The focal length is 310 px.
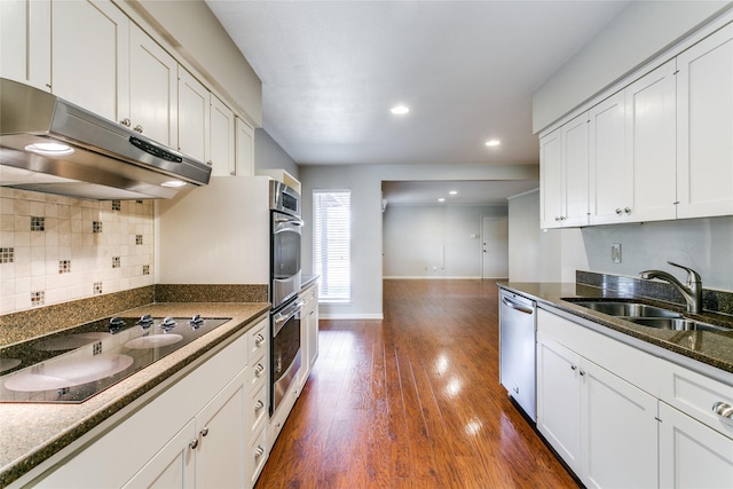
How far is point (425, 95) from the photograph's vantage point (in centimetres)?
274

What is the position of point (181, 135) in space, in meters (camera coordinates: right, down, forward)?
(-0.95, -0.56, 1.61)

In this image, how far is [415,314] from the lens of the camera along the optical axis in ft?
17.9

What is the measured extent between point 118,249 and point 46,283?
1.23ft

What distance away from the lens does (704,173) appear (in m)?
1.35

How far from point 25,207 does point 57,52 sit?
1.91ft

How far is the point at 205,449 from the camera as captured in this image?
1128 mm

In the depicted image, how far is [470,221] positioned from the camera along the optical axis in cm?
988

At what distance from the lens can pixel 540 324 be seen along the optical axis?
6.51ft

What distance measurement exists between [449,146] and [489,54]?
6.60 feet

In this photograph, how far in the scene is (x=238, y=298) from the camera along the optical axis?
1814 millimetres

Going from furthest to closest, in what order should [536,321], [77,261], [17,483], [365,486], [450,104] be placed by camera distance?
1. [450,104]
2. [536,321]
3. [365,486]
4. [77,261]
5. [17,483]

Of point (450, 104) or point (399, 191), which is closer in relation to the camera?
point (450, 104)

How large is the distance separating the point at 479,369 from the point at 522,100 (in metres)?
2.57

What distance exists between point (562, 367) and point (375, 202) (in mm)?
3735

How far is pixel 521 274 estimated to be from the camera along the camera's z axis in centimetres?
779

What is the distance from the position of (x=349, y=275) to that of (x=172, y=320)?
3789 millimetres

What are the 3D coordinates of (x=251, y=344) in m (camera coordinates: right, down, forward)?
(-0.57, 0.50, 1.56)

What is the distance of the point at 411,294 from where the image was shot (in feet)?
24.2

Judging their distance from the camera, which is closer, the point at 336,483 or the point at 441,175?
the point at 336,483

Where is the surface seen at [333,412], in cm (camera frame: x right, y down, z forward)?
(-24, 126, 233)

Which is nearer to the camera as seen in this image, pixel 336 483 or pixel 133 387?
pixel 133 387

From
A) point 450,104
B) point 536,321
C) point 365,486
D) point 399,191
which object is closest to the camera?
point 365,486
